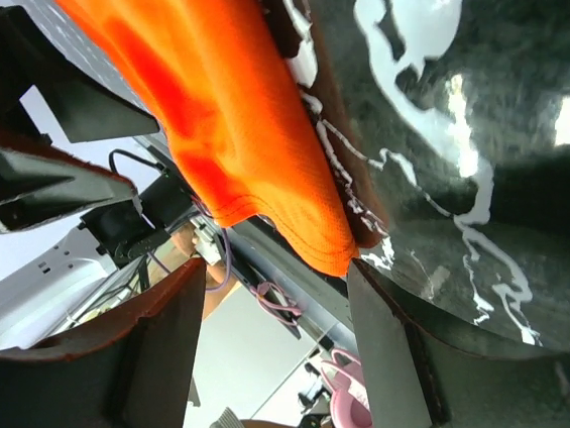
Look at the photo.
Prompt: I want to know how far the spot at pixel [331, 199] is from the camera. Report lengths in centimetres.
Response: 14cm.

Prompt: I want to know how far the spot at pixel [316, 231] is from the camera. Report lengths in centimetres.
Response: 16cm.

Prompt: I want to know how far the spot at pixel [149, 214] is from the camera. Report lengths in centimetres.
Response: 54cm.

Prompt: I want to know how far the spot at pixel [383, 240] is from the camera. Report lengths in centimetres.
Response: 15cm.

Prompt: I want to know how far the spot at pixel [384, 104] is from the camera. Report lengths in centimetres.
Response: 9cm.

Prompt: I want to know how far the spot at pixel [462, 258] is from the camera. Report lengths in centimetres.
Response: 11cm.

